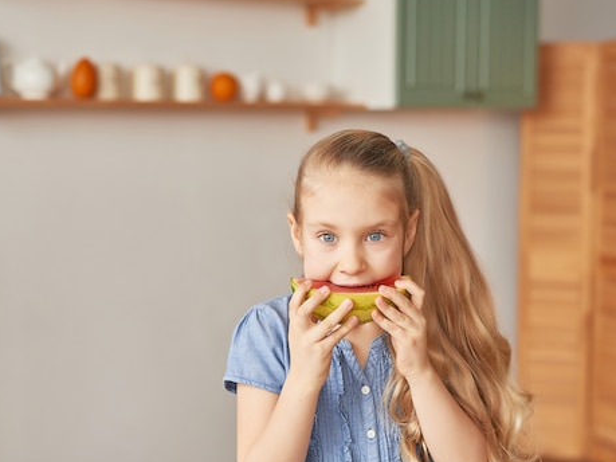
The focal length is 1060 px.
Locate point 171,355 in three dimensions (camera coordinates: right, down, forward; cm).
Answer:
(-52, 47, 398)

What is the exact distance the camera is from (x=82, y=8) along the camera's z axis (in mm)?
3701

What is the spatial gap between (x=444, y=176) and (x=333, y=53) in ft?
2.64

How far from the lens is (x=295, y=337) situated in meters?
1.44

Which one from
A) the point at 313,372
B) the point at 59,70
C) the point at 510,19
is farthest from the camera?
the point at 510,19

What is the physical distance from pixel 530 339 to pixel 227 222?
5.17ft

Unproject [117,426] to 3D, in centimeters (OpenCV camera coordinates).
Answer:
(-70, 72, 390)

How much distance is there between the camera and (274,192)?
13.6ft

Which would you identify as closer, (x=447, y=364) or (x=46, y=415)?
(x=447, y=364)

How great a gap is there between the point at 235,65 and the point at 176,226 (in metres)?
0.66

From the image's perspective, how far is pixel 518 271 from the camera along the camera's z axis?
480 centimetres

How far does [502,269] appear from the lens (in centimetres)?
488

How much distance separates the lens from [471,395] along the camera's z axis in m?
1.60

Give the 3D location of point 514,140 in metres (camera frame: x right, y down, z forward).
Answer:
(0.96, -0.42, 4.88)

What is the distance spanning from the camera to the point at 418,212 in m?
1.55

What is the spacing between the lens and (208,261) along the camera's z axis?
404 centimetres

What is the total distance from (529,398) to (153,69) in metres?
2.37

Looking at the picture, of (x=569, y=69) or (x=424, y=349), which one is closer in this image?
(x=424, y=349)

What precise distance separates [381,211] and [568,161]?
3349 millimetres

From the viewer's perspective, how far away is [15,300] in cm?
365

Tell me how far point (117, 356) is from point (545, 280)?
1.96 meters

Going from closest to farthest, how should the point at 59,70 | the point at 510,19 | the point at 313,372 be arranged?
1. the point at 313,372
2. the point at 59,70
3. the point at 510,19

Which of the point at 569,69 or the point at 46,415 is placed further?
the point at 569,69
